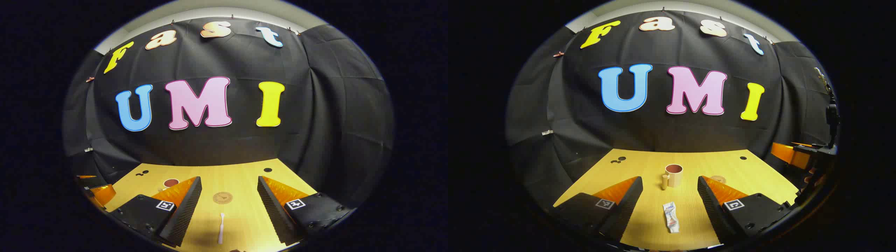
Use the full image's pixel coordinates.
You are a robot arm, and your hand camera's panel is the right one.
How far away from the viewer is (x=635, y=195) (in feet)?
0.352

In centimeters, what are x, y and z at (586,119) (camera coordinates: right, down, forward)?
(-58.5, -7.4, 61.3)

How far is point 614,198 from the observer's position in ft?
0.254

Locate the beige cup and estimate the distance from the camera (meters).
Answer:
(673,175), 0.409 meters

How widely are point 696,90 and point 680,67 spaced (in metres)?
0.173

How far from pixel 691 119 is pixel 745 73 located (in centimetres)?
51.6

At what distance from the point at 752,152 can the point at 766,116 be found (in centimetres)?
36.3

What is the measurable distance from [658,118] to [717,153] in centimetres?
49.3

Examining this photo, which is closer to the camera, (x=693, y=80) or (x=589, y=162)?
(x=693, y=80)

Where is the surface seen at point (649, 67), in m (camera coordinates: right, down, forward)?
(-0.119, -0.386, 0.526)

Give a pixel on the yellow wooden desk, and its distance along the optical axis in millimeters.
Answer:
[756, 174], 450 millimeters

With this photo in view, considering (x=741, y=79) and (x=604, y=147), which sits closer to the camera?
(x=741, y=79)

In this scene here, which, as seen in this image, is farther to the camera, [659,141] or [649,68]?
[659,141]

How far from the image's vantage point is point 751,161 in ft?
1.941

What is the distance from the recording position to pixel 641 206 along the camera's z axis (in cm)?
31.3

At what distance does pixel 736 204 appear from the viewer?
0.201 ft

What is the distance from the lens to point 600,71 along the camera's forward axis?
1.655ft

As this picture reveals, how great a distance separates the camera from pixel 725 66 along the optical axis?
51.9cm

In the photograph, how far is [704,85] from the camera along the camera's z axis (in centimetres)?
56.4
